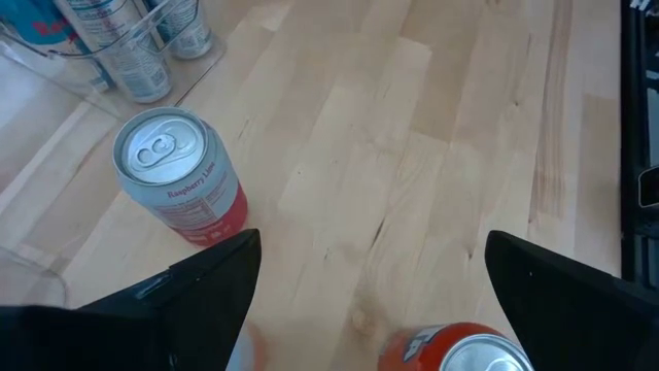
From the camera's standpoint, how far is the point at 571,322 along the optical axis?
70 millimetres

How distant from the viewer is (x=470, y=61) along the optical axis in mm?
412

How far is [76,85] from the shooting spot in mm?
342

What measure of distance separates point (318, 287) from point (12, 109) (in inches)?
14.10

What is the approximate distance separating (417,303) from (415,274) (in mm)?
25

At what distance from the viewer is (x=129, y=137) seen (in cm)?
20.1

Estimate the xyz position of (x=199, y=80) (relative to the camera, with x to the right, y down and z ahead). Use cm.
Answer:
(-14.9, -12.0, 37.0)

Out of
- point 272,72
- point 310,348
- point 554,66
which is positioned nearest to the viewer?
point 310,348

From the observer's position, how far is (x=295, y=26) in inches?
16.34

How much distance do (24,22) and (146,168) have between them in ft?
0.644

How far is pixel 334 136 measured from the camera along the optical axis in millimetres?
354

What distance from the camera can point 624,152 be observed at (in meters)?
0.378

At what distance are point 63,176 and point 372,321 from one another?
316 millimetres

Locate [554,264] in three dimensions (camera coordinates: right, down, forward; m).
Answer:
(0.052, 0.018, 0.078)

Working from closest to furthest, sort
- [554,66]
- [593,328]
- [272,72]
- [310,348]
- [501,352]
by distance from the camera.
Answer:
[593,328], [501,352], [310,348], [272,72], [554,66]

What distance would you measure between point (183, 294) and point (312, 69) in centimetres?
36.0

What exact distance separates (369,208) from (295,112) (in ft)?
0.436

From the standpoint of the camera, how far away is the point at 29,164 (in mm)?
315

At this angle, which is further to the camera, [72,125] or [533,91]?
[533,91]

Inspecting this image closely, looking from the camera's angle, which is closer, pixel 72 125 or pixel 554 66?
pixel 72 125

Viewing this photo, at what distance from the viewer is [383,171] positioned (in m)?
0.342

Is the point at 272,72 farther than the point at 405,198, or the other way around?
the point at 272,72

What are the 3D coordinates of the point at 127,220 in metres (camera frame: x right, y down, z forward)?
(-0.187, 0.029, 0.302)
